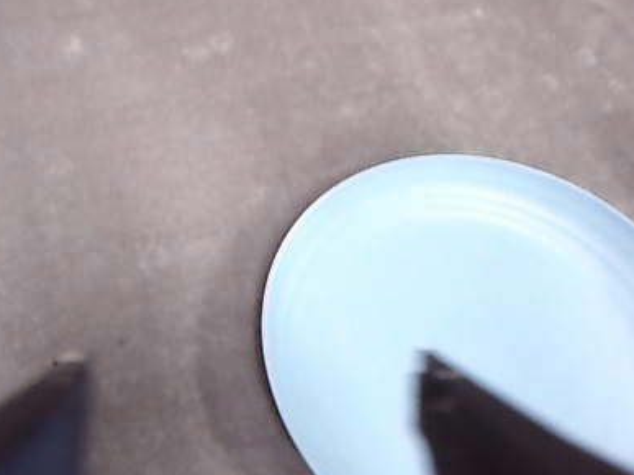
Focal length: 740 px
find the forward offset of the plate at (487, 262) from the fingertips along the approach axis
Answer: 222 millimeters in the pointing direction.
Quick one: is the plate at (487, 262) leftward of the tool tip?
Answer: no
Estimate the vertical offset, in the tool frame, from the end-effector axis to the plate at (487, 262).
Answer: Move the gripper 73 millimeters down.
